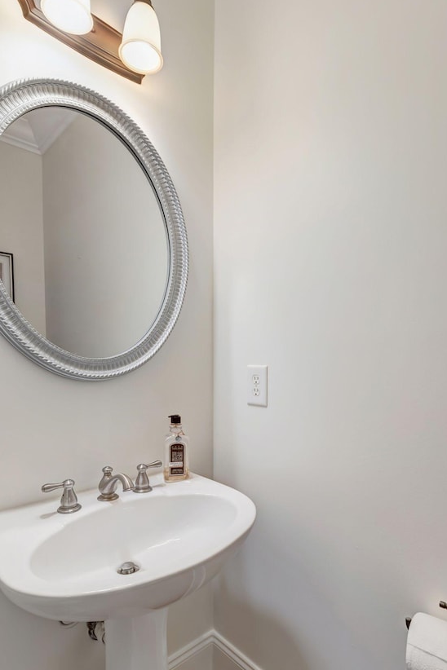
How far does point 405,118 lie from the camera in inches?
31.3

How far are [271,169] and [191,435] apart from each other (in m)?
0.87

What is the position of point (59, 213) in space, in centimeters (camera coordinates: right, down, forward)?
(-42, -31, 96)

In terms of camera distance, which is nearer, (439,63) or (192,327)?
(439,63)

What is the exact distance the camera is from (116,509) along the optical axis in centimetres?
88

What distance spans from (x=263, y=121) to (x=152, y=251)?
1.67 ft

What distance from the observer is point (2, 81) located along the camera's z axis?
85 cm

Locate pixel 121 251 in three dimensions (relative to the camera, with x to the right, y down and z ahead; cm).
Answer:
(-30, -24, 108)

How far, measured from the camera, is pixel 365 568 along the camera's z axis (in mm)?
823

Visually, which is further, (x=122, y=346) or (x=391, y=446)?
(x=122, y=346)

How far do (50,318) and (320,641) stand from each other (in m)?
1.09

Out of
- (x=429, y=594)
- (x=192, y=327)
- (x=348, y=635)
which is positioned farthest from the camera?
(x=192, y=327)

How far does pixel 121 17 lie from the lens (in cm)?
106

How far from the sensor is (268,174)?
1.10 m

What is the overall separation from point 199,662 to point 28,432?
1010mm

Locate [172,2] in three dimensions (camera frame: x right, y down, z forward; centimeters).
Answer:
(-16, -102, 119)

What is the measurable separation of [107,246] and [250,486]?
33.3 inches

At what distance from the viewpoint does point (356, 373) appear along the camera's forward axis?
33.9 inches

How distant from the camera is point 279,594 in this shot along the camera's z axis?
1.02 metres

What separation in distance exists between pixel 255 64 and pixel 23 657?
171cm

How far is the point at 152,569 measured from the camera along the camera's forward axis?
2.03 ft

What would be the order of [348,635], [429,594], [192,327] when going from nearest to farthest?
[429,594], [348,635], [192,327]

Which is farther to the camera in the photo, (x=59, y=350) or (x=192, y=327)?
(x=192, y=327)
